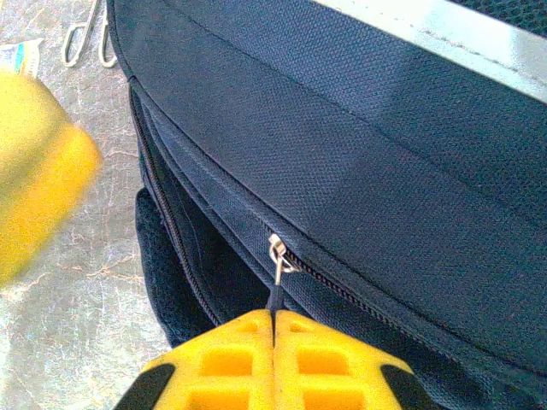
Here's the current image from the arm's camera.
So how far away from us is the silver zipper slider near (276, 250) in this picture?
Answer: The silver zipper slider near (276, 250) lies at roughly 3.8 inches from the camera.
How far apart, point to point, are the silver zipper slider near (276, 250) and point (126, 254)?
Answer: The segment joining the silver zipper slider near (276, 250) and point (126, 254) has a length of 8.1 inches.
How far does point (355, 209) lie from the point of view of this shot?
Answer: Relative to the camera, point (355, 209) sits at a depth of 3.4 inches.
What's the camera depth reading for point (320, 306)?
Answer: In camera coordinates, point (320, 306) has a depth of 4.1 inches.
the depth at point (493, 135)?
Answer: The depth of point (493, 135) is 2.8 inches.
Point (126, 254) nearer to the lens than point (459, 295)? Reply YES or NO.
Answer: NO.
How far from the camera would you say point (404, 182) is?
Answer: From the lens, point (404, 182) is about 3.2 inches away.
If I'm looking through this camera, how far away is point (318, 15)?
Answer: Relative to the camera, point (318, 15) sits at a depth of 3.5 inches.
